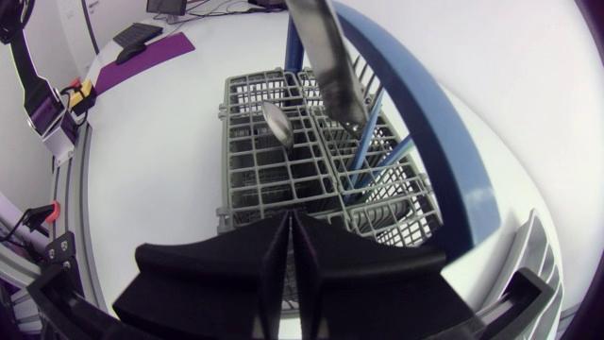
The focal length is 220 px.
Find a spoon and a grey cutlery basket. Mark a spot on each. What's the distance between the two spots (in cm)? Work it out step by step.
Spoon: at (276, 123), depth: about 13.0 cm
Grey cutlery basket: at (227, 142), depth: about 14.5 cm
Gap in the image plane: about 3.7 cm
Depth gap = 14.5 - 13.0 = 1.5 cm
Total distance = sqrt(gap in the image plane^2 + depth gap^2) = sqrt(3.7^2 + 1.5^2) = 4.0 cm
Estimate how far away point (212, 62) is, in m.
0.47
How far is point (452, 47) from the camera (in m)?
0.43
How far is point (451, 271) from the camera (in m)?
0.20
